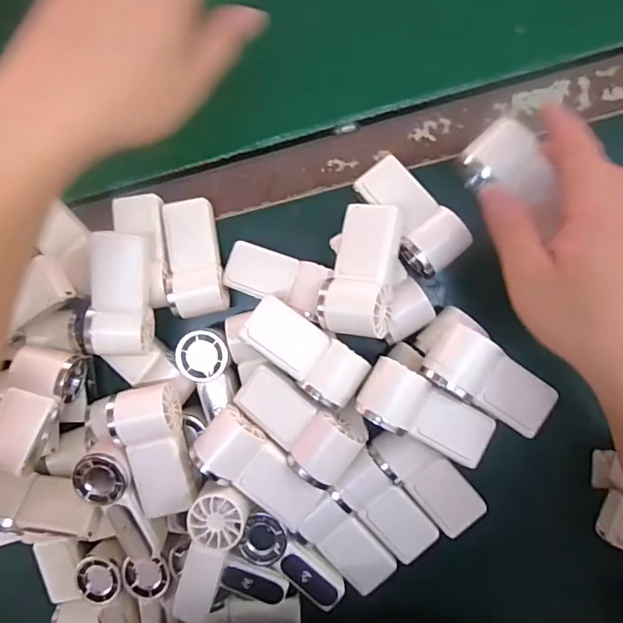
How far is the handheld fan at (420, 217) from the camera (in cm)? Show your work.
Edges: (369, 168), (450, 265)
True span ≈ 9.9 cm
Span in pixels = √((450 − 369)² + (265 − 168)²) = 126 px
Focal length ≈ 470 px
Depth = focal length × true span / span in pixels = 470 × 9.9 / 126 = 36.9 cm
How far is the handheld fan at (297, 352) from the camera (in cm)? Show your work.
Edges: (251, 312), (357, 392)
True span ≈ 9.8 cm
Span in pixels = √((357 − 251)² + (392 − 312)²) = 133 px
Depth = focal length × true span / span in pixels = 470 × 9.8 / 133 = 34.6 cm
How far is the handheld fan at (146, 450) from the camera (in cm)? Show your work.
Edges: (140, 387), (167, 517)
True span ≈ 9.9 cm
Span in pixels = √((167 − 140)² + (517 − 387)²) = 133 px
Depth = focal length × true span / span in pixels = 470 × 9.9 / 133 = 35.0 cm
